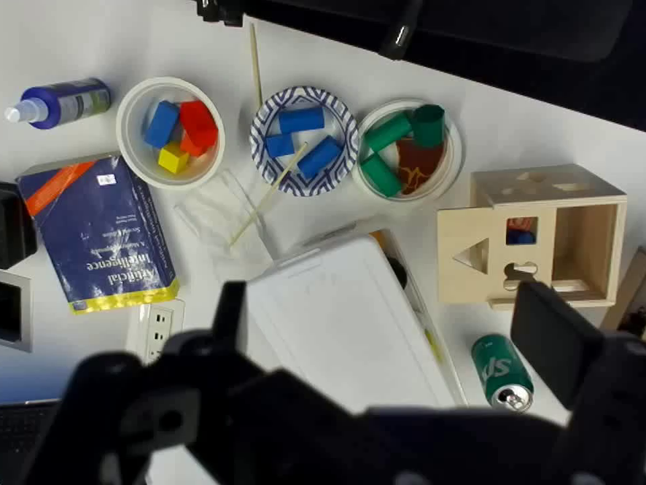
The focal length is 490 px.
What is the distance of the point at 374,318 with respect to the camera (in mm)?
647

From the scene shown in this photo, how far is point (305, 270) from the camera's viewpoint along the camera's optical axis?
0.626 m

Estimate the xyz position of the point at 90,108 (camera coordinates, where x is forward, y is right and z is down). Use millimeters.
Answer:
(656, -319, -184)

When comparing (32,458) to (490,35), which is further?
(490,35)

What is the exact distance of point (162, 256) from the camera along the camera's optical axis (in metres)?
0.759

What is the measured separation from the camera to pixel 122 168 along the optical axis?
69.5 centimetres

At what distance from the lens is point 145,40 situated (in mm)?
667

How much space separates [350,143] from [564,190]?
266 millimetres

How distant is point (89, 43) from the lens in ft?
2.206

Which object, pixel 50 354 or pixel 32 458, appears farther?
pixel 50 354

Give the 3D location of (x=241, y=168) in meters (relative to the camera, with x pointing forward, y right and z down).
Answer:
(0.728, -0.121, -0.110)

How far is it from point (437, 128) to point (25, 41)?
588mm

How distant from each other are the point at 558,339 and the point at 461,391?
2.502 feet

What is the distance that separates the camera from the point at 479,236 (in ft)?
2.008

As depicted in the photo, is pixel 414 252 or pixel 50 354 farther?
pixel 50 354

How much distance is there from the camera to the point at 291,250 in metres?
0.774

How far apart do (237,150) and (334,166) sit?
14.9 centimetres

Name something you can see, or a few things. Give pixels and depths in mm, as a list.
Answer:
- stick (270, 192): 719 mm
- blue block (162, 124): 669 mm
- patterned plate (259, 127): 680 mm
- white plate (455, 155): 684 mm
- white bowl (125, 127): 674 mm
- wooden box (546, 246): 616 mm
